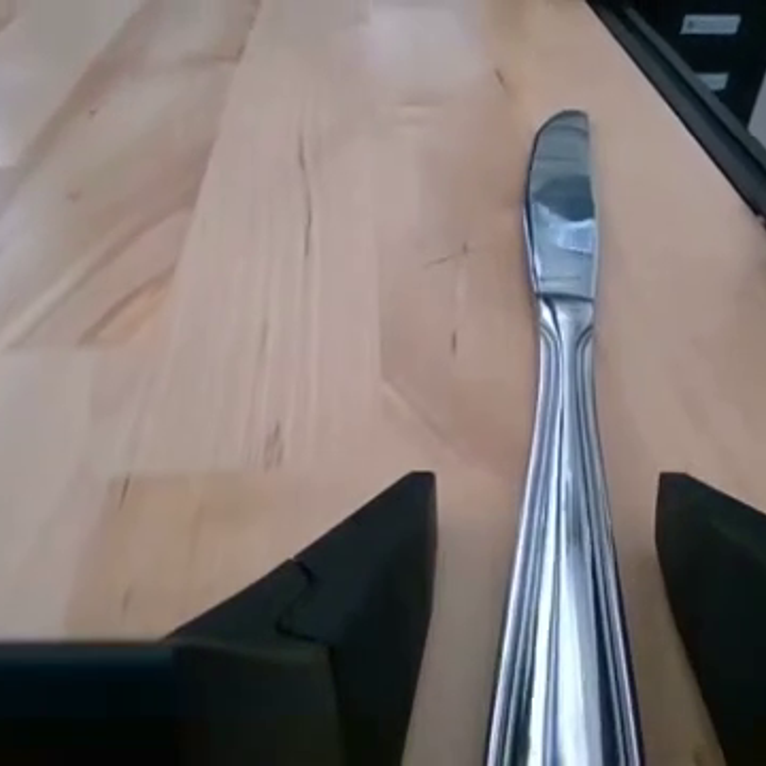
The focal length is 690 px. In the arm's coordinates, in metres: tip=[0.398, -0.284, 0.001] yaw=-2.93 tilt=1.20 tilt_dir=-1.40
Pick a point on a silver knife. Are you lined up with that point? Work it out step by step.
Silver knife: pixel (558, 364)
Going straight down, the gripper lands at: (550, 509)
Offset right in the picture ≈ 0.002 m
Offset up in the picture ≈ 0.025 m
Picture right, in the arm's axes = (cos(yaw), sin(yaw)) = (cos(-2.93), sin(-2.93)) = (-0.978, -0.210)
Picture up, in the arm's axes = (-sin(yaw), cos(yaw)) = (0.210, -0.978)
Move = offset right × picture right + offset up × picture up = 0.002 × (-0.978, -0.210) + 0.025 × (0.210, -0.978) = (0.003, -0.025) m
Goal = tip + move = (0.398, -0.284) + (0.003, -0.025) = (0.401, -0.309) m
Distance to move = √(0.003² + (-0.025)²) = 0.025 m
Lined up (within 0.02 m)? 0.025 ≥ 0.02, so no
